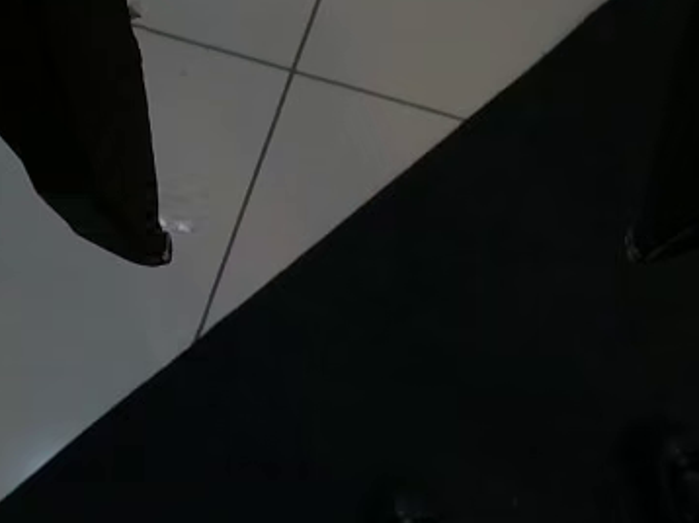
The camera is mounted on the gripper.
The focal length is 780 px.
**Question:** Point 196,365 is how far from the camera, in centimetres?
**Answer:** Roughly 59.4 centimetres from the viewpoint.

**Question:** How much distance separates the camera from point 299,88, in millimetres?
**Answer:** That's 714 millimetres.

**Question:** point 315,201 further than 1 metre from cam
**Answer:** No.

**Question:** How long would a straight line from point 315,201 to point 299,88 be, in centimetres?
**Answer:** Roughly 11.5 centimetres in a straight line.

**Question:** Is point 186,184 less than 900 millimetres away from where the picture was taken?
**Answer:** Yes.

